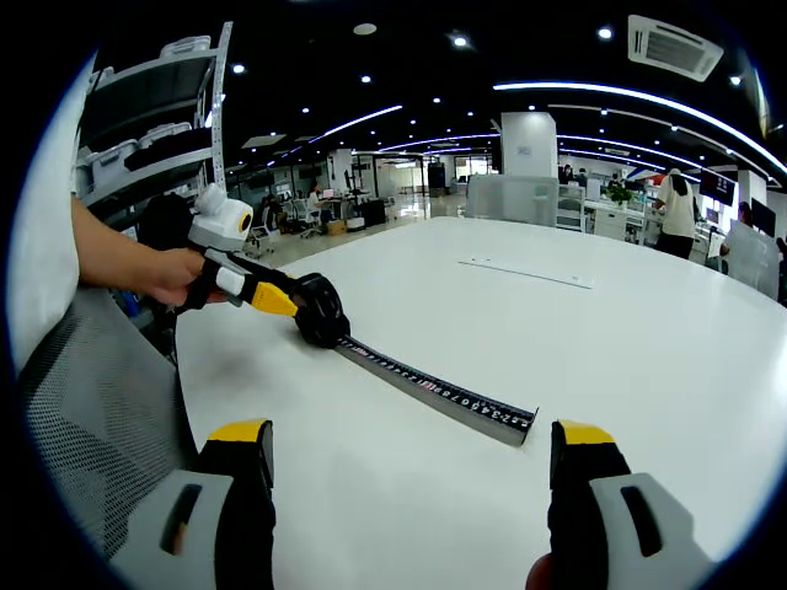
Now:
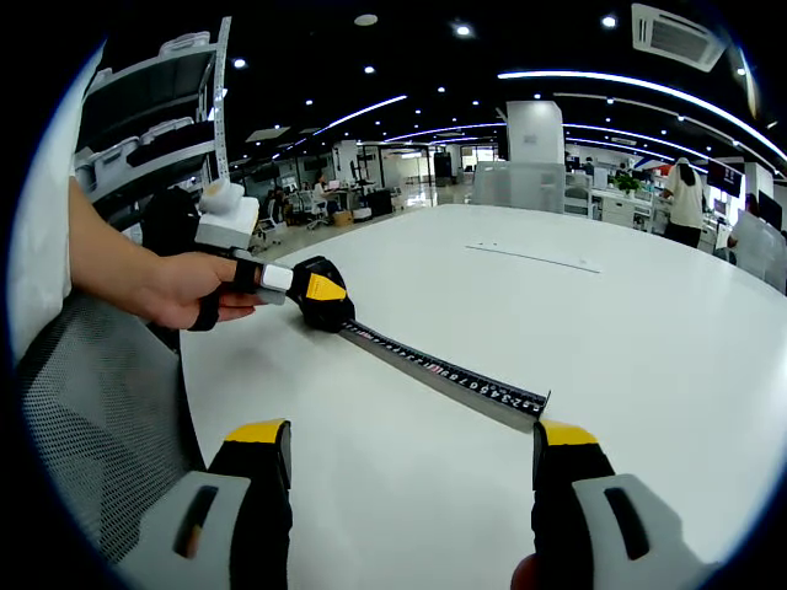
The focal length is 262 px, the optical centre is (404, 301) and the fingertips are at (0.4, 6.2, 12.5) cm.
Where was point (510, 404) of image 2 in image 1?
[500, 420]
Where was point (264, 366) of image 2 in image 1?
[262, 378]
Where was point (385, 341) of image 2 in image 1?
[380, 357]
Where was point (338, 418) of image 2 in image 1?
[334, 431]
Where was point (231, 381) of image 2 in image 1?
[230, 392]
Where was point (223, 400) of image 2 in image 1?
[222, 411]
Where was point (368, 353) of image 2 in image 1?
[363, 369]
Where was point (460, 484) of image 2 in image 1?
[454, 497]
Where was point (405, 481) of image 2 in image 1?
[400, 492]
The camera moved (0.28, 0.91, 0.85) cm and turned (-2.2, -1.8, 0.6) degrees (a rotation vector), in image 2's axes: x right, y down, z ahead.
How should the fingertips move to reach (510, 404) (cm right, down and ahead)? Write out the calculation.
Match in image 1: (500, 420)
Lens distortion: too large to triangulate
Depth by eye ≈ 17.7 cm
Right of the camera ≈ 8.1 cm
Down from the camera ≈ 7.9 cm
From the fingertips = (right, down, depth) − fingertips = (8.1, 7.9, 17.7) − (0.4, 6.2, 12.5) = (7.7, 1.7, 5.2) cm
Would closing now pinch that exact spot? no
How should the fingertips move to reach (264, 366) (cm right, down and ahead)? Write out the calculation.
Match in image 1: (262, 378)
Lens distortion: too large to triangulate
Depth by eye ≈ 26.4 cm
Right of the camera ≈ -16.1 cm
Down from the camera ≈ 7.5 cm
From the fingertips = (right, down, depth) − fingertips = (-16.1, 7.5, 26.4) − (0.4, 6.2, 12.5) = (-16.5, 1.3, 13.9) cm
Would closing now pinch that exact spot? no
